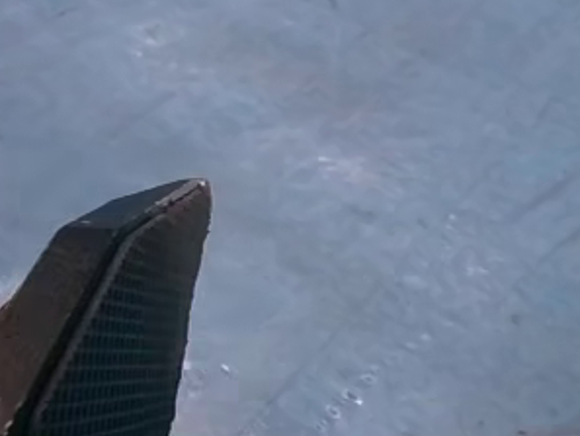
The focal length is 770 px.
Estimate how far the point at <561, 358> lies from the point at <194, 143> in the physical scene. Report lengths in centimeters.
about 8.8 centimeters

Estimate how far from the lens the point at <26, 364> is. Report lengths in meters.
about 0.069 meters

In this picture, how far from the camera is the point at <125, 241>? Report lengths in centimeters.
about 8.3 centimeters

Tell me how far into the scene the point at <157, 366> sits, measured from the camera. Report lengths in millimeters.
about 89 millimeters

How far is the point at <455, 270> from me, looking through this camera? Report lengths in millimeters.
about 144 millimeters

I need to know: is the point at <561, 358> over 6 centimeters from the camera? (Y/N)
Y

